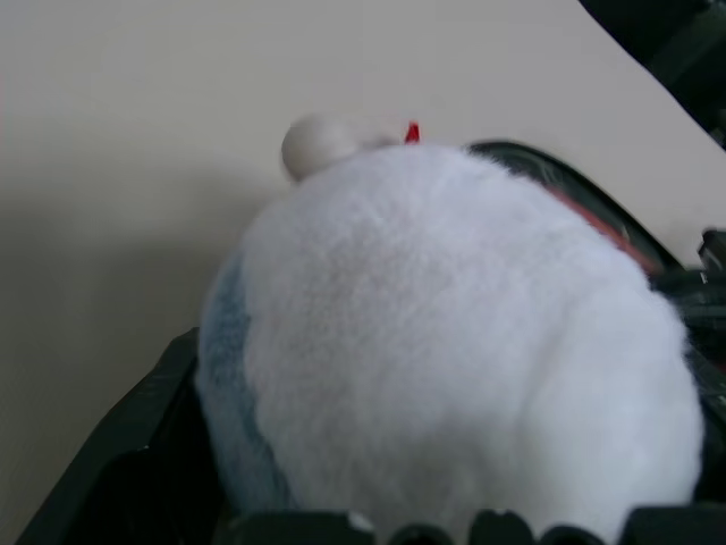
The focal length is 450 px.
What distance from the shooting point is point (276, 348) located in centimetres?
6.1

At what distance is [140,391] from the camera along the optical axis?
65 mm

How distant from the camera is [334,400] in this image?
0.057 m

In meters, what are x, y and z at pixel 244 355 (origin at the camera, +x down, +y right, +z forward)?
(0.012, -0.017, 0.063)

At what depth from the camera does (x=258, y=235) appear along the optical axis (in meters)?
0.066

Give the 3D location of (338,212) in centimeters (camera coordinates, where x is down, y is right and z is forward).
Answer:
(-0.8, -0.4, 6.2)

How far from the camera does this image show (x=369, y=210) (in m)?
0.062

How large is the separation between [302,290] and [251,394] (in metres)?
0.016

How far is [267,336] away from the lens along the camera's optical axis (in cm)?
6.1

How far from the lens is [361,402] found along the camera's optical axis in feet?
0.184

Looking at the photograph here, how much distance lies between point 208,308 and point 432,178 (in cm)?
3.8

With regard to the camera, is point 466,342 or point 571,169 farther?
point 571,169

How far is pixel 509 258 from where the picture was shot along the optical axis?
0.061m

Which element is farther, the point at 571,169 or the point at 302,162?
the point at 571,169

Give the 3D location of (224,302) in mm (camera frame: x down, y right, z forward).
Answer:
(4, -20, 65)

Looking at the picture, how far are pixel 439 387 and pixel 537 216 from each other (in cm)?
2.9

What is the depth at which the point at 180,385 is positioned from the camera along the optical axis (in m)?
0.066

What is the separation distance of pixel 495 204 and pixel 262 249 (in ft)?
0.112

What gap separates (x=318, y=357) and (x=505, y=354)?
0.024 m
